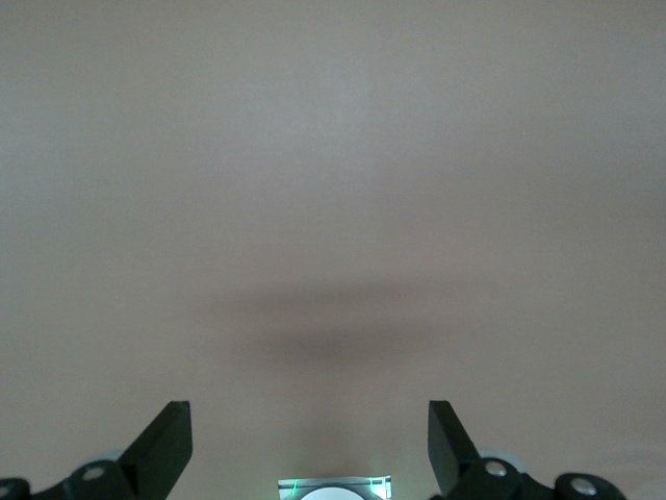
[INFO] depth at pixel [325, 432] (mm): 669
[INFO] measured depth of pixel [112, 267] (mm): 618
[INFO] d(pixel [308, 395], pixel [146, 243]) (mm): 350
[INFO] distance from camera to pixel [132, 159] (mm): 588
